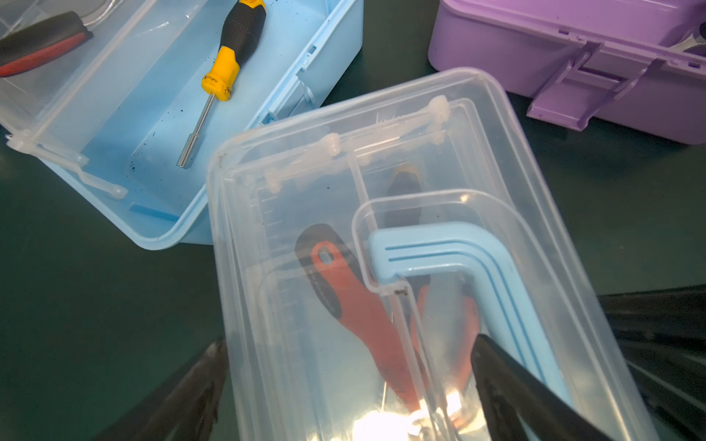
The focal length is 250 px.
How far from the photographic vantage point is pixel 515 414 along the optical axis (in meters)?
0.08

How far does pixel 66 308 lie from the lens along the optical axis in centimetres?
22.8

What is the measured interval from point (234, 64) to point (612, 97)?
0.33 m

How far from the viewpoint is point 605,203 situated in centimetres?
21.0

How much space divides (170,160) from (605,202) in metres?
0.40

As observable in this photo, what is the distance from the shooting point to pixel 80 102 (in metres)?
0.20

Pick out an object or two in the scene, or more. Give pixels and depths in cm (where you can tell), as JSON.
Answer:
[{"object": "yellow-handled driver", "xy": [232, 50], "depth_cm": 24.8}, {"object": "blue handle", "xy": [458, 259]}]

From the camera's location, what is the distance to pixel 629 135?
8.66 inches

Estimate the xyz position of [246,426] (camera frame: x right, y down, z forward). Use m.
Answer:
(-0.044, 0.084, 0.104)

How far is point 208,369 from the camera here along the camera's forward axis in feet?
0.27

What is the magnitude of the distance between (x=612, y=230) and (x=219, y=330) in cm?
34.1

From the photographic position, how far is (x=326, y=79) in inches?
9.01

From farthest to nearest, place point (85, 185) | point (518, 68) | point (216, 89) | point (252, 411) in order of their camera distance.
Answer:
point (216, 89), point (518, 68), point (85, 185), point (252, 411)

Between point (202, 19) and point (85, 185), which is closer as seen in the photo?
point (85, 185)

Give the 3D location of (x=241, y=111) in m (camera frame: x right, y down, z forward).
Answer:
(-0.112, -0.099, 0.254)

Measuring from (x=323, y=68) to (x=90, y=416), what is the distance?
34.1cm

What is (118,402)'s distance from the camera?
0.21 metres

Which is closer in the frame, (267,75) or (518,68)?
(518,68)
